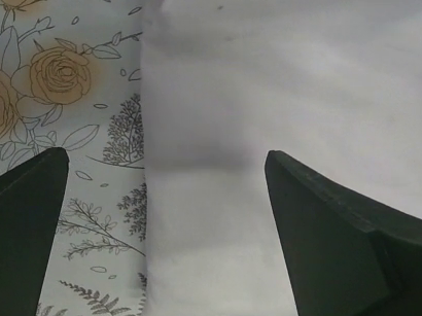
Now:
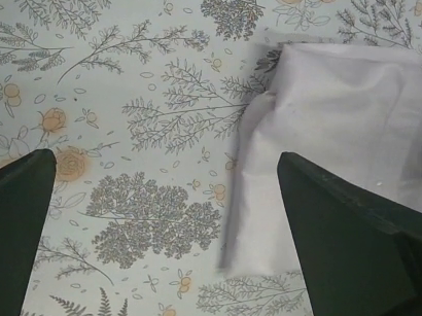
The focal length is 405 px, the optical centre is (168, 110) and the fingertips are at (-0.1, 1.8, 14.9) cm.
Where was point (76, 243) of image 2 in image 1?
[92, 207]
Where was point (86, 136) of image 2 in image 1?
[89, 18]
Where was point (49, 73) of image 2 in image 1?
out of view
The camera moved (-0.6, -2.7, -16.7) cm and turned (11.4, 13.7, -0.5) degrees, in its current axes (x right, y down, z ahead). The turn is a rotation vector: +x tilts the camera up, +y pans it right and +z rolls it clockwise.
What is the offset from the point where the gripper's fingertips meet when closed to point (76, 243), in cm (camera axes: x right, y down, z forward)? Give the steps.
Match in image 1: (92, 207)
Lens distortion: small
With the camera's turn undone = (92, 207) rotated by (-11.4, -13.7, 0.5) degrees = (-27, 309)
Parallax in x = -27 − 76 = -103 px
Pixels from centre = -27 − 168 = -195 px
Depth = (focal length × move right − pixels from centre × move ahead) ÷ parallax = (405 × (-0.6) − (-195) × (-16.7)) ÷ (-103) = (-243 − 3256.5) ÷ (-103) = -3499.5 ÷ (-103) = 34.0 cm
Right of the camera = (x − centre x) × depth ÷ focal length = (76 − 168) × 34.0 ÷ 405 = -7.7 cm
Down from the camera = (y − centre y) × depth ÷ focal length = (243 − 110) × 34.0 ÷ 405 = 11.2 cm
Offset = (right, down, depth) − fingertips = (-7.7, 11.2, 34.0) − (-0.1, 1.8, 14.9) = (-7.6, 9.4, 19.1) cm
Between the fingers? no
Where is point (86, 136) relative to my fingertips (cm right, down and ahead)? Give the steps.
Match in image 1: (89, 18)
Lens distortion: small
With the camera's turn undone = (89, 18) rotated by (-11.4, -13.7, 0.5) degrees = (-15, 95)
Parallax in x = -15 − 86 = -101 px
Pixels from centre = -15 − 168 = -183 px
Depth = (focal length × move right − pixels from centre × move ahead) ÷ parallax = (405 × (-0.6) − (-183) × (-16.7)) ÷ (-101) = (-243 − 3056.1) ÷ (-101) = -3299.1 ÷ (-101) = 32.7 cm
Right of the camera = (x − centre x) × depth ÷ focal length = (86 − 168) × 32.7 ÷ 405 = -6.6 cm
Down from the camera = (y − centre y) × depth ÷ focal length = (136 − 110) × 32.7 ÷ 405 = 2.1 cm
Offset = (right, down, depth) − fingertips = (-6.6, 2.1, 32.7) − (-0.1, 1.8, 14.9) = (-6.5, 0.3, 17.8) cm
Between the fingers? no
